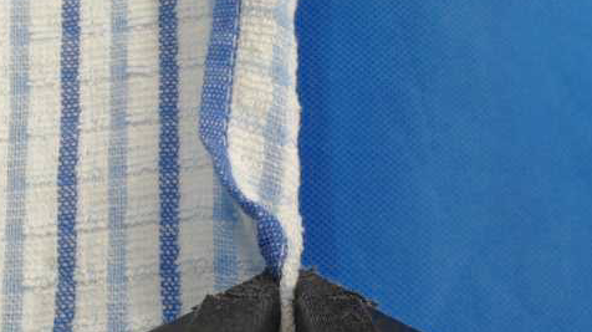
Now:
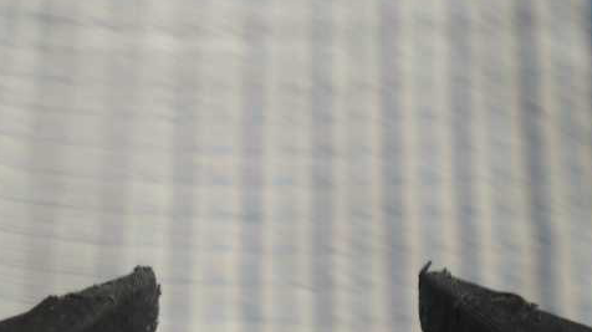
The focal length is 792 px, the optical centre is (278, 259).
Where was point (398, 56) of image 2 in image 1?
out of view
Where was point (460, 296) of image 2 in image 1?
on the gripper
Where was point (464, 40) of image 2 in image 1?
out of view
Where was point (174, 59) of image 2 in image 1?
out of view
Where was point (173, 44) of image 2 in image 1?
out of view
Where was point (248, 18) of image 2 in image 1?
out of view
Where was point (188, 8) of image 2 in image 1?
out of view
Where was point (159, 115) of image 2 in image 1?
out of view
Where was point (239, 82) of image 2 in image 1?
out of view
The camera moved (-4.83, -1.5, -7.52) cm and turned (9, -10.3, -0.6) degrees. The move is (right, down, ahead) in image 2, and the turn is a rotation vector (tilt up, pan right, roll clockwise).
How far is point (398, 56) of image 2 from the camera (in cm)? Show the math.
In image 1: out of view, so can't triangulate
Estimated depth ~ 33.1 cm
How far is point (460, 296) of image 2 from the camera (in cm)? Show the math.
In image 1: it moves with the camera, so can't triangulate
Estimated depth ~ 13.9 cm
